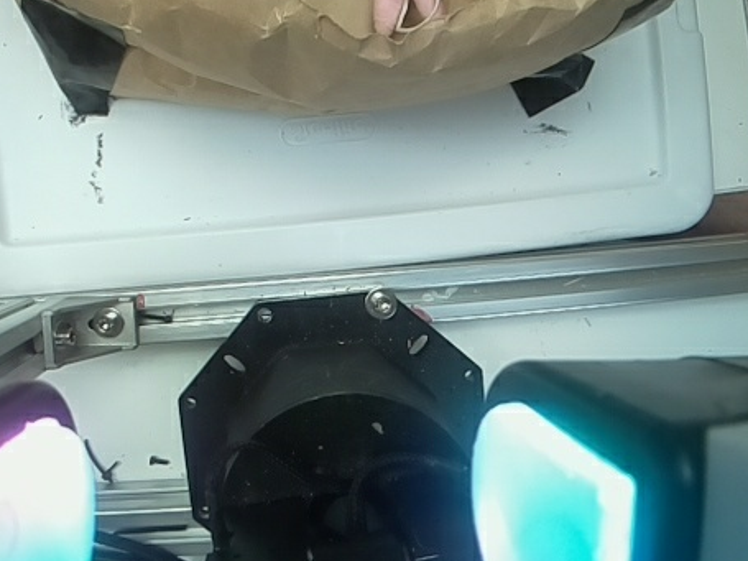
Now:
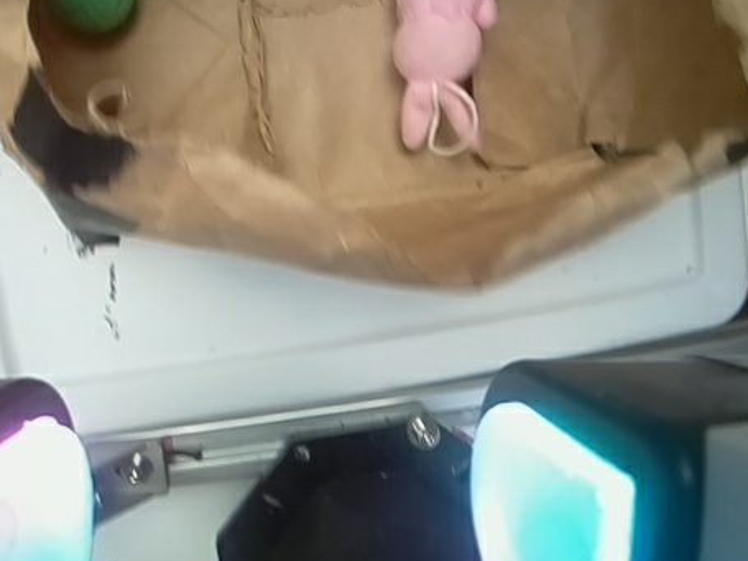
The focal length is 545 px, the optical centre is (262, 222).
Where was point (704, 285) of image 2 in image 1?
[668, 189]
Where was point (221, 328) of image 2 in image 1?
[196, 197]
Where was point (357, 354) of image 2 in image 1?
[323, 229]
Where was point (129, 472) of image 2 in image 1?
[100, 325]
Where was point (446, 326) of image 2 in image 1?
[409, 208]
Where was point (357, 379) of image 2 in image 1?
[322, 252]
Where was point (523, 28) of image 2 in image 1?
out of view
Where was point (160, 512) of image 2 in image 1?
[129, 368]
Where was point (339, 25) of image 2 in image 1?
out of view
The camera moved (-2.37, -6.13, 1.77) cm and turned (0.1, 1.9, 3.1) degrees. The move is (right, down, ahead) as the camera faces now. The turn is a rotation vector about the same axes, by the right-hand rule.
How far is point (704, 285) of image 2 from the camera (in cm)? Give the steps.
Same point in image 1: (668, 189)
Lens distortion: too large to triangulate
Estimated depth ≈ 26.8 cm
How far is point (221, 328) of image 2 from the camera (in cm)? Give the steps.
Same point in image 1: (196, 197)
Lens distortion: small
With the camera's turn undone = (196, 197) rotated by (-0.1, -1.9, -3.1) degrees = (176, 202)
Disparity in y = 202 - 328 = -126 px
Pixels from centre = 202 - 222 = -20 px
Depth = (focal length · move down - pixels from centre · move ahead) / disparity = (545 · (-6.13) - (-20) · 1.77) / (-126) = (-3340.85 - (-35.4)) / (-126) = -3305.45 / (-126) = 26.2 cm
